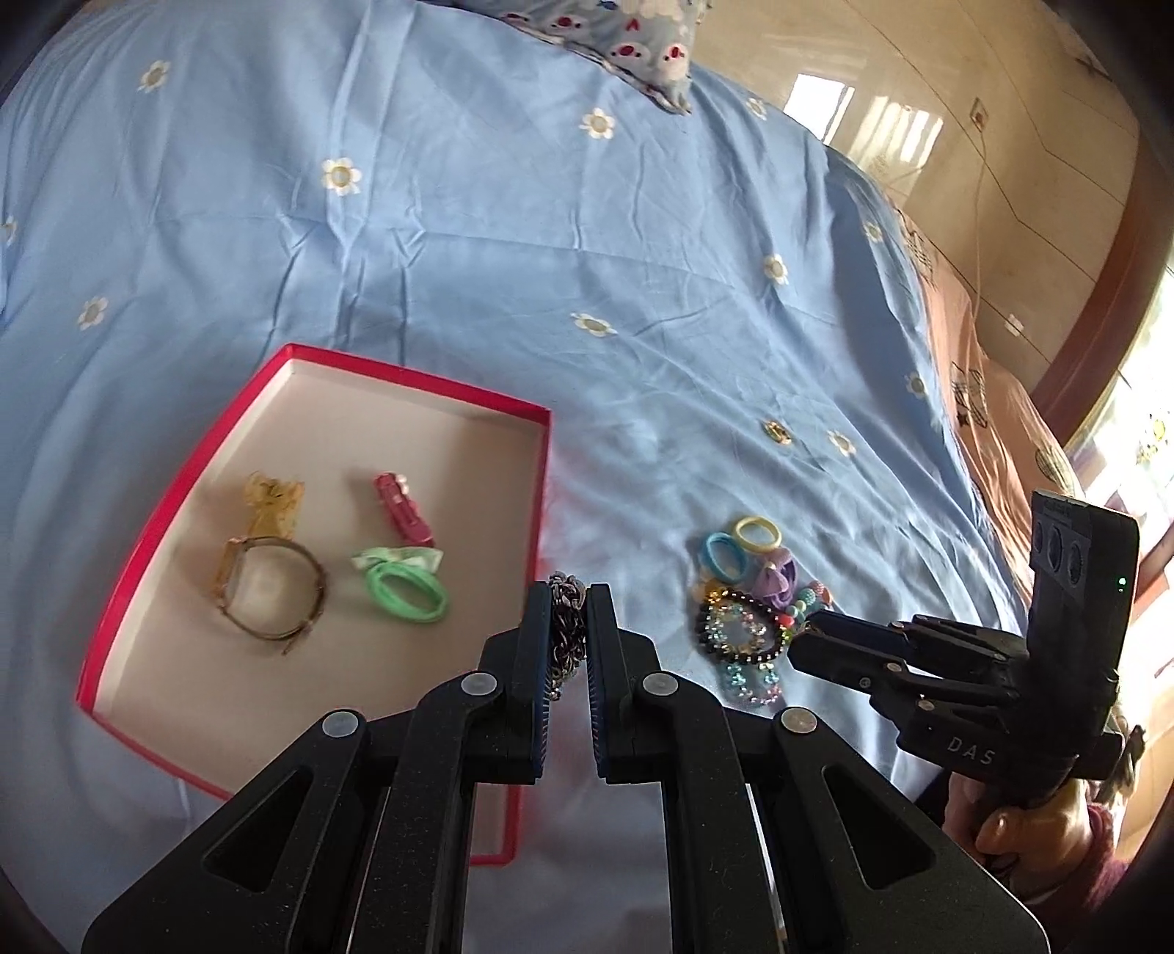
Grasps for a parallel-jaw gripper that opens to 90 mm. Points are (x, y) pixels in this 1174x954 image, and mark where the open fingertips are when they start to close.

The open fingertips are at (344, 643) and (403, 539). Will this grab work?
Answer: No

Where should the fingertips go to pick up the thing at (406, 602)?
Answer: [[364, 621], [457, 557]]

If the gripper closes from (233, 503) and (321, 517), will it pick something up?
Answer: Yes

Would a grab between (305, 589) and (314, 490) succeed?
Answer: No

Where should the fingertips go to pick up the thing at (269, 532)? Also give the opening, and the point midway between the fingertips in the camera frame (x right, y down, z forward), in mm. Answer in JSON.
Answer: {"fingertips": [[213, 633], [318, 522]], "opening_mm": 87, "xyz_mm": [-154, 48, 193]}

